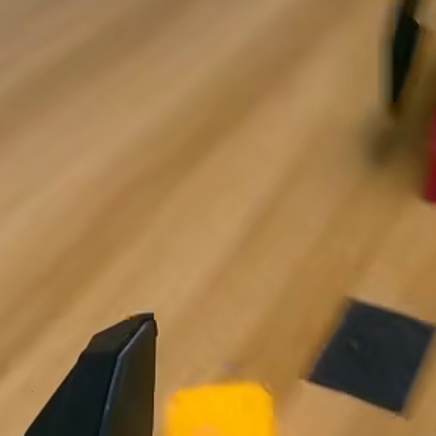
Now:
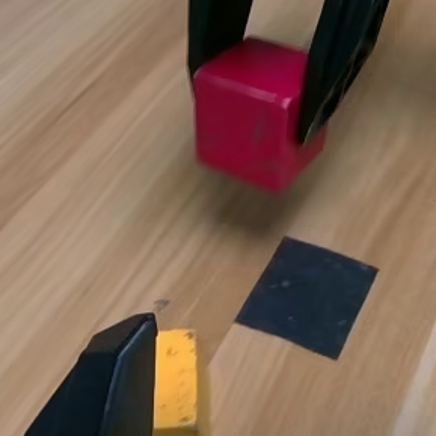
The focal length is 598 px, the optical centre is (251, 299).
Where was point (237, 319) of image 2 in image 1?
[307, 377]
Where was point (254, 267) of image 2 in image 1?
[323, 330]
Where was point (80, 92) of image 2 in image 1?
[157, 173]
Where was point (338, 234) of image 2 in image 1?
[402, 296]
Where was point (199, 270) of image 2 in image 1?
[269, 332]
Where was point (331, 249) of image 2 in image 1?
[395, 310]
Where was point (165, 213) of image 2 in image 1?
[235, 280]
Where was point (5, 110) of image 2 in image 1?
[89, 191]
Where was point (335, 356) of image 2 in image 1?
[403, 413]
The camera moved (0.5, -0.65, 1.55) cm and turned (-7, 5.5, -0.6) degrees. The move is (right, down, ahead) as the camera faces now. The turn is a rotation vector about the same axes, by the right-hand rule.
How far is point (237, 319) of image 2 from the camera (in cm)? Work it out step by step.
Same point in image 1: (307, 377)
Lens distortion: small
Without the rotation = (307, 377) rotated by (7, -5.5, 0.6) degrees = (249, 304)
Shift in y = 304 − 319 = -15 px
Pixels from centre = 304 − 299 = 5 px
Depth = (focal length × move down − pixels from centre × move ahead) ÷ shift = (598 × (-0.65) − 5 × 1.55) ÷ (-15) = (-388.7 − 7.75) ÷ (-15) = -396.45 ÷ (-15) = 26.4 cm
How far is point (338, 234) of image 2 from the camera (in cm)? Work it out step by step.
Same point in image 1: (402, 296)
Lens distortion: small
Without the rotation = (402, 296) rotated by (7, -5.5, 0.6) degrees = (343, 225)
Shift in y = 225 − 234 = -9 px, too small to triangulate
Estimated depth ≈ 29.6 cm
